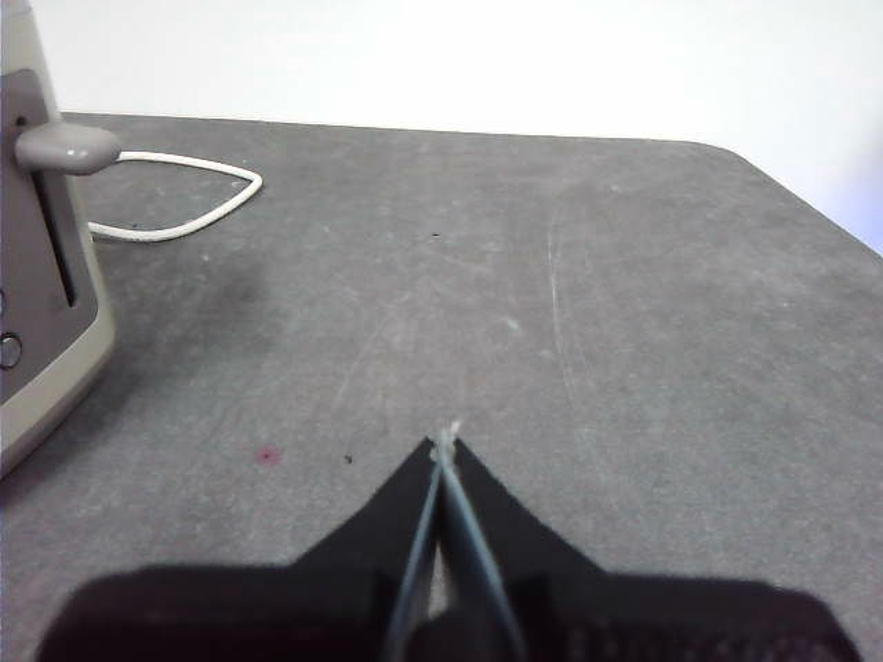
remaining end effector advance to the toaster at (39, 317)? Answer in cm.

11.9 centimetres.

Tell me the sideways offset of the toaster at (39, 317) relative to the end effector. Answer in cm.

Left by 16.4 centimetres.

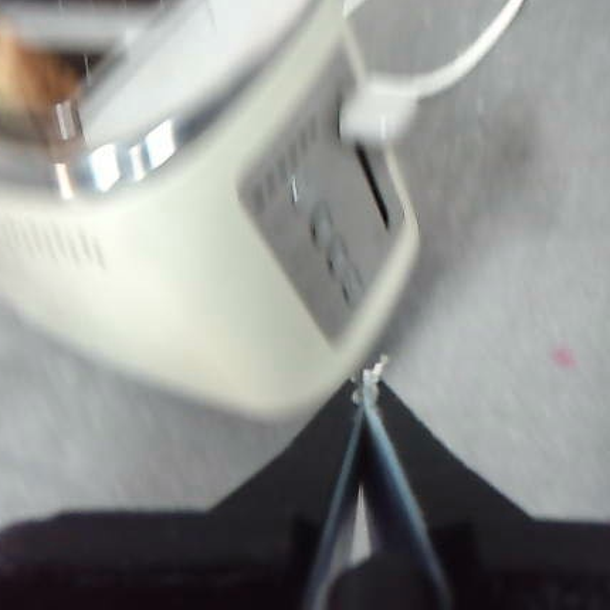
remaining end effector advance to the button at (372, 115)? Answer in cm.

14.4 centimetres.

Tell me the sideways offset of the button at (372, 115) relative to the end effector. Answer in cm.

Left by 0.1 centimetres.

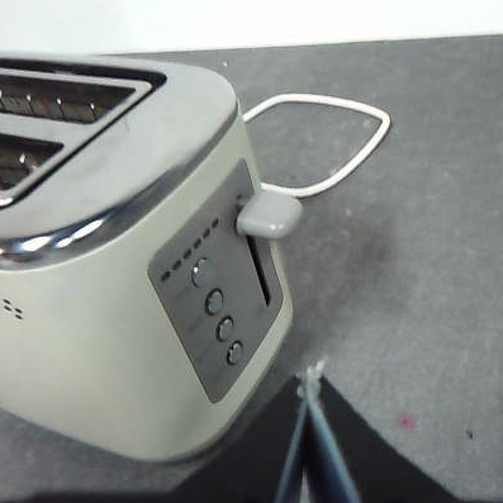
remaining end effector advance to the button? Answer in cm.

13.5 centimetres.

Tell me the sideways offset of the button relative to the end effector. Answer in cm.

Left by 5.5 centimetres.

